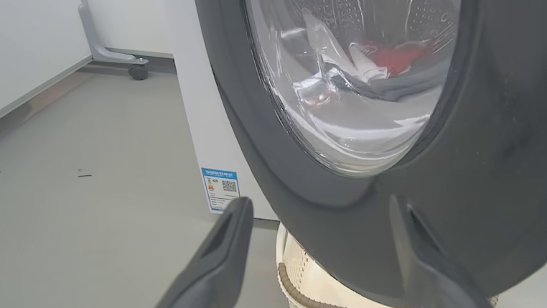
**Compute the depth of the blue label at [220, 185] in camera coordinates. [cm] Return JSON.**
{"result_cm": 54.1}

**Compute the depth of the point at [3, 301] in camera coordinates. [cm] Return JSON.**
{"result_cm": 50.0}

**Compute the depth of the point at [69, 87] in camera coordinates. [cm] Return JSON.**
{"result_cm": 92.7}

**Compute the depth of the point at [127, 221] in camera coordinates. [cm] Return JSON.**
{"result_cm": 60.3}

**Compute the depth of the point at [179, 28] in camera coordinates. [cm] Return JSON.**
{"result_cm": 40.0}

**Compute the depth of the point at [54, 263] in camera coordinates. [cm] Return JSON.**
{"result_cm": 54.5}

